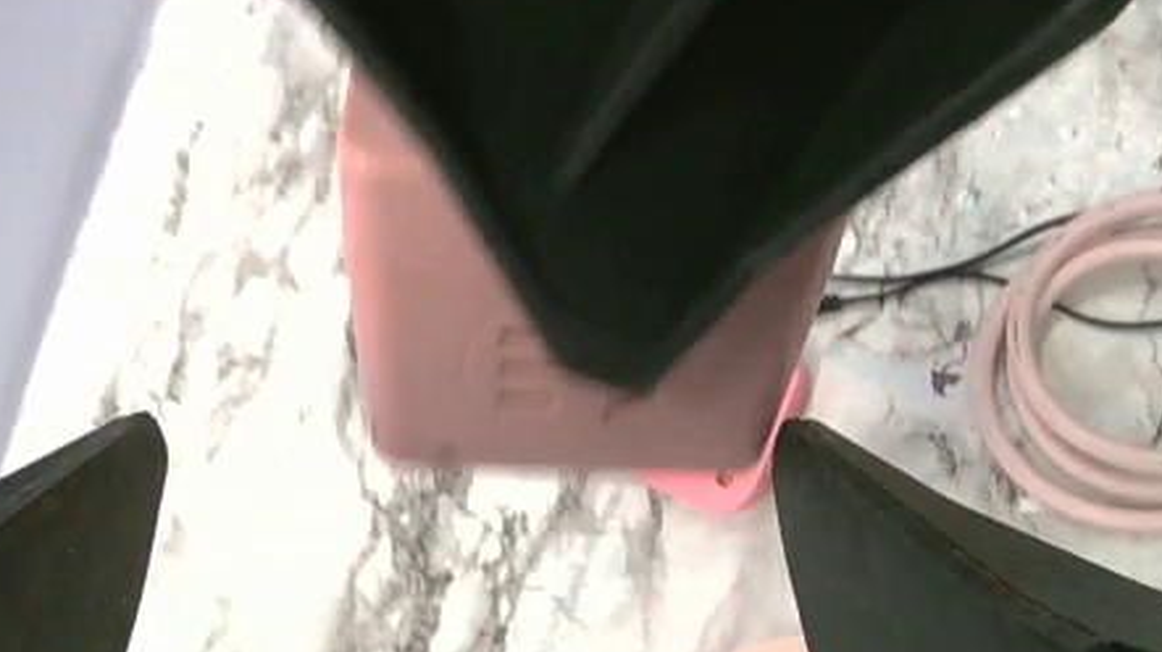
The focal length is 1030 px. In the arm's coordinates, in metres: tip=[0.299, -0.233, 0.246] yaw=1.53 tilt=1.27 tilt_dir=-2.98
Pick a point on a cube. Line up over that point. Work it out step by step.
Cube: pixel (450, 301)
Spot straight below the gripper: (466, 442)
Offset right in the image ≈ 0.011 m
Offset up in the image ≈ 0.013 m
Image right, in the arm's axes = (cos(yaw), sin(yaw)) = (cos(1.53), sin(1.53)) = (0.041, 0.999)
Image up, in the arm's axes = (-sin(yaw), cos(yaw)) = (-0.999, 0.041)
Move = offset right × image right + offset up × image up = 0.011 × (0.041, 0.999) + 0.013 × (-0.999, 0.041) = (-0.013, 0.012) m
New position = tip + move = (0.299, -0.233) + (-0.013, 0.012) = (0.286, -0.221) m
Distance to move = √((-0.013)² + 0.012²) = 0.018 m
Lined up already (within 0.02 m)? 0.018 < 0.02, so yes
